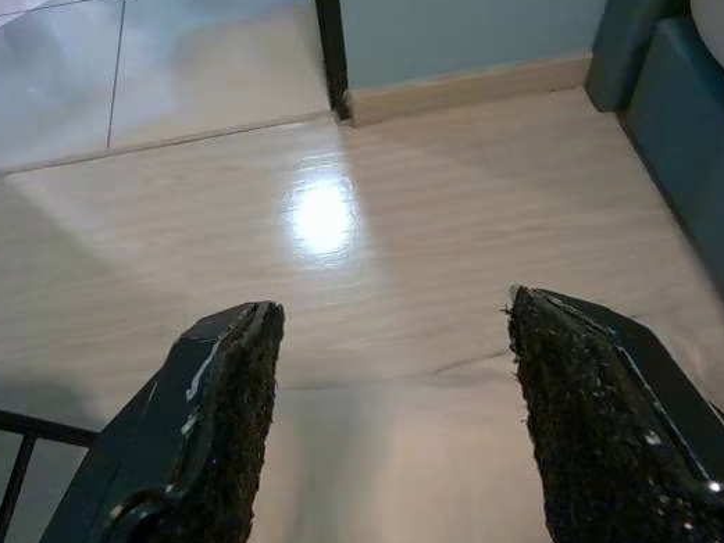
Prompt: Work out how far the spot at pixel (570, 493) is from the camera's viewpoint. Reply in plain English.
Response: The z-distance from the camera to the spot at pixel (570, 493) is 3 inches.

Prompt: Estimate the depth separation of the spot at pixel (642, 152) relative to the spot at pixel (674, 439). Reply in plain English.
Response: Measured from the camera, the spot at pixel (642, 152) sits behind the spot at pixel (674, 439) by 35 inches.

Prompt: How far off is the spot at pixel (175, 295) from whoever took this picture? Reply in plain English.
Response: From the lens, the spot at pixel (175, 295) is about 36 inches away.

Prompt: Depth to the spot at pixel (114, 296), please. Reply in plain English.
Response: Relative to the camera, the spot at pixel (114, 296) sits at a depth of 37 inches.

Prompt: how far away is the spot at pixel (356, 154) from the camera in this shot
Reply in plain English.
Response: The distance from the camera to the spot at pixel (356, 154) is 40 inches.

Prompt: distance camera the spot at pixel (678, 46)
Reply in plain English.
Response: The distance from the camera to the spot at pixel (678, 46) is 32 inches.

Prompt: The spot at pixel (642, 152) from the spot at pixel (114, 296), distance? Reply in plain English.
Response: The spot at pixel (642, 152) and the spot at pixel (114, 296) are 36 inches apart.

